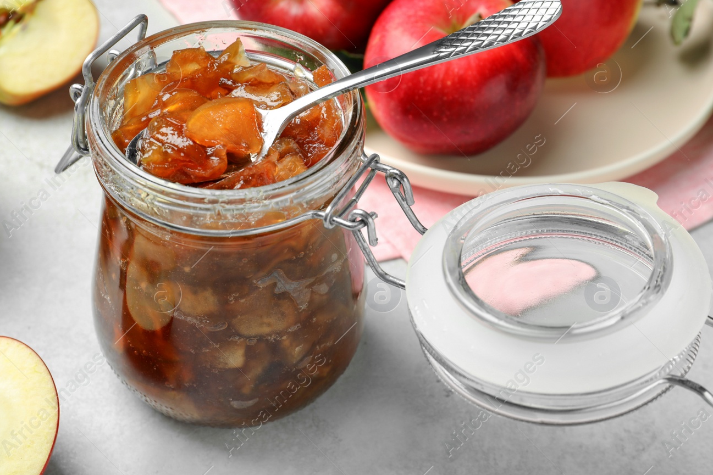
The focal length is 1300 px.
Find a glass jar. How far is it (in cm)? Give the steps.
Position in the image: (223, 260)
Edges: (202, 24), (237, 425)
Size in the image = sqrt((237 - 202)^2 + (425 - 24)^2) = 403 px
Physical size ≈ 12.2 cm
Distance = focal length * physical size / size in the image = 1300 * 12.2 / 403 = 39.4 cm
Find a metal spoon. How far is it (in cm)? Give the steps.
Position in the image: (414, 60)
Edges: (132, 161), (558, 7)
Size in the image = sqrt((558 - 132)^2 + (161 - 7)^2) = 453 px
Physical size ≈ 13.7 cm
Distance = focal length * physical size / size in the image = 1300 * 13.7 / 453 = 39.3 cm
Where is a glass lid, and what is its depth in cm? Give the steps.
Position in the image: (558, 262)
Edges: (444, 262), (671, 261)
Size in the image = sqrt((671 - 444)^2 + (262 - 261)^2) = 227 px
Physical size ≈ 6.8 cm
Distance = focal length * physical size / size in the image = 1300 * 6.8 / 227 = 38.9 cm
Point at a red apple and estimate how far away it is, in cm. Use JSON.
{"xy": [451, 85], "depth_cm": 49.3}
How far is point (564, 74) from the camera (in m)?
0.553
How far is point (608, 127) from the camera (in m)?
0.528
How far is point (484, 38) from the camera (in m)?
0.392
